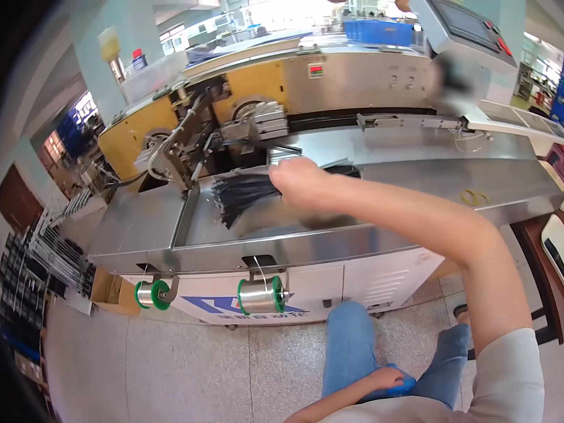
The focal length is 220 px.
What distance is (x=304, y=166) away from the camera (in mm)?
296

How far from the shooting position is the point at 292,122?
1.700 ft

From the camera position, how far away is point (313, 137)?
483 millimetres

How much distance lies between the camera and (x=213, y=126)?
0.495m

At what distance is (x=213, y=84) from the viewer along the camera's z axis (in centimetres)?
44.6

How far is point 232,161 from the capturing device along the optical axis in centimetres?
58.0

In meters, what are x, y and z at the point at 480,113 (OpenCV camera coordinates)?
(0.428, -0.234, 0.292)

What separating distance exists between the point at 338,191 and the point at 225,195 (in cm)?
19.1

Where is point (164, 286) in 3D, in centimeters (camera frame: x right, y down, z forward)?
(-28.8, 17.3, 44.4)

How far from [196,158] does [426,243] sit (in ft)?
1.512

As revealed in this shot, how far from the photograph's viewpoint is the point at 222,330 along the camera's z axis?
42.17 inches

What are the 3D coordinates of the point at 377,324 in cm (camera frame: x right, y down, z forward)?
(47.6, 58.7, 93.3)

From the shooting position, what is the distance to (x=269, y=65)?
1.264 feet

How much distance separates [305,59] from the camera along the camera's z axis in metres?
0.368
